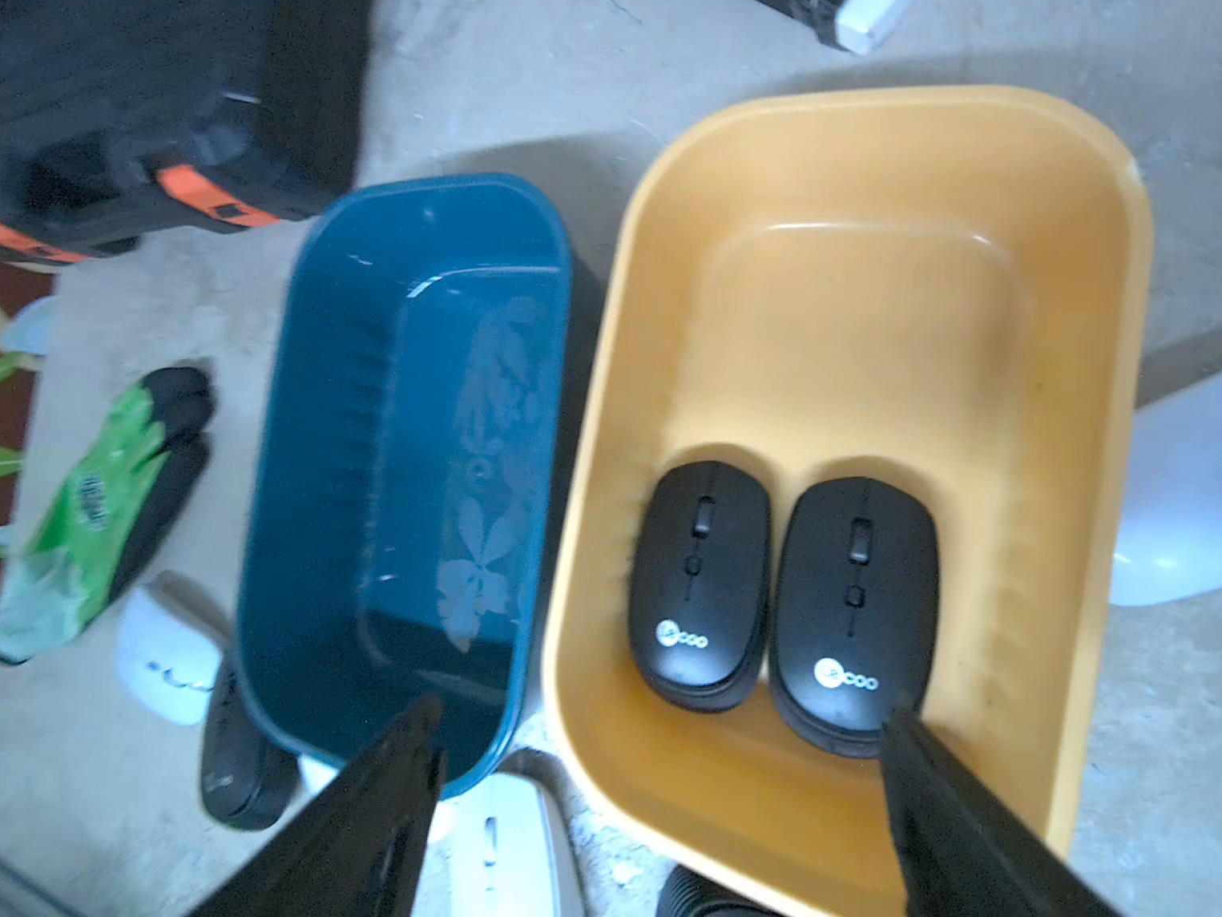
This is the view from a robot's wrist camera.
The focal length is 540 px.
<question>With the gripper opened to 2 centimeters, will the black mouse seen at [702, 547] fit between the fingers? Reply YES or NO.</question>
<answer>NO.</answer>
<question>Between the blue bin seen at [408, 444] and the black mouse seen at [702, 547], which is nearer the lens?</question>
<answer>Looks like the black mouse.</answer>
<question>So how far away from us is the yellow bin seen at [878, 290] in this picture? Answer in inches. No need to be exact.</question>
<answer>Its depth is about 9 inches.</answer>
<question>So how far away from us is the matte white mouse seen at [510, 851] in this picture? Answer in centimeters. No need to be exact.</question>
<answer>I'd estimate 24 centimeters.</answer>
